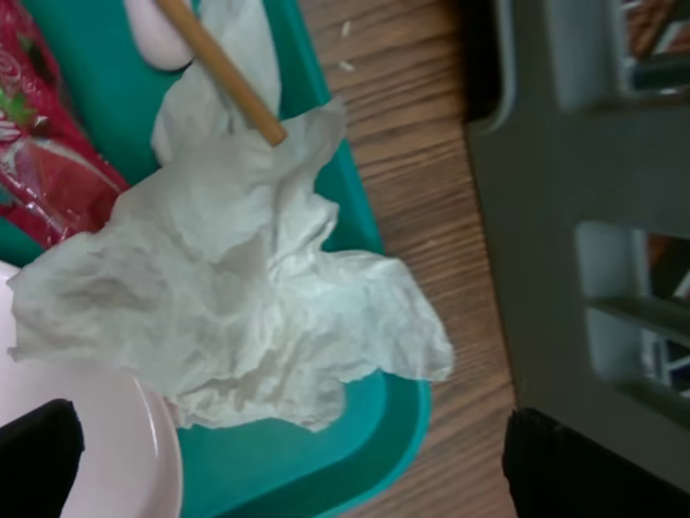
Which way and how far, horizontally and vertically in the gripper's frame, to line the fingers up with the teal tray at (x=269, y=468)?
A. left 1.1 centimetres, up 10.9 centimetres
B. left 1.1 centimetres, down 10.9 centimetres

B.

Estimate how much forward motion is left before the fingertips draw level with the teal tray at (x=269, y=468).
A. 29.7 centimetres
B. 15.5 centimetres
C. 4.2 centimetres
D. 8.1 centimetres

D.

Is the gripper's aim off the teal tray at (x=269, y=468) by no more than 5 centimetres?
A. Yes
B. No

B.

